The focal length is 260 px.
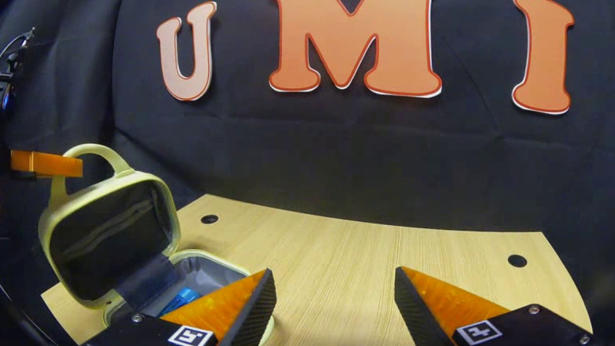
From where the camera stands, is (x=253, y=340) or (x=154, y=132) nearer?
(x=253, y=340)

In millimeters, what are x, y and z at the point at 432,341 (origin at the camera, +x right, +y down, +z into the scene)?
(48, 79, 72)

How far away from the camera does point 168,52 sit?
1.866 ft

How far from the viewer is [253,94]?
54.3 centimetres

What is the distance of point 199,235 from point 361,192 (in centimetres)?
42.4

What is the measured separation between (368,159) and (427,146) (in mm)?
128

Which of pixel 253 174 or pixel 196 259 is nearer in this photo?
pixel 196 259

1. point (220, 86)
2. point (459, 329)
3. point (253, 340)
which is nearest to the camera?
point (459, 329)

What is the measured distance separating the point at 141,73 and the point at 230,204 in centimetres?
57.1

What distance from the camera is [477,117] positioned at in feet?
1.296

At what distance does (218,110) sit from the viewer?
59.9cm

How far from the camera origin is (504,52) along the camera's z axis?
1.008ft

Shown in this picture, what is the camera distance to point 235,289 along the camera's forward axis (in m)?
0.122

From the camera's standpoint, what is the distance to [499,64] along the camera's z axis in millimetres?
325

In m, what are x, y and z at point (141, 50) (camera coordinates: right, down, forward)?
(-0.551, -0.434, 0.602)

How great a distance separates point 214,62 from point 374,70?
1.245 ft

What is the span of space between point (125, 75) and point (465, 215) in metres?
1.154

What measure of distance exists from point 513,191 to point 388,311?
1.316 feet

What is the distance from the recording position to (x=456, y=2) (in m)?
0.296

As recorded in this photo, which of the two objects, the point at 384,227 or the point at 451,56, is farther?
the point at 384,227

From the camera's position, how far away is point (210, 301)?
10.6 centimetres

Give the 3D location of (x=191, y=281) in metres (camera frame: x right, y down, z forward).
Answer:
(-0.233, 0.242, 0.428)

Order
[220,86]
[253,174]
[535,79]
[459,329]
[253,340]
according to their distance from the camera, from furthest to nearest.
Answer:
[253,174], [220,86], [535,79], [253,340], [459,329]
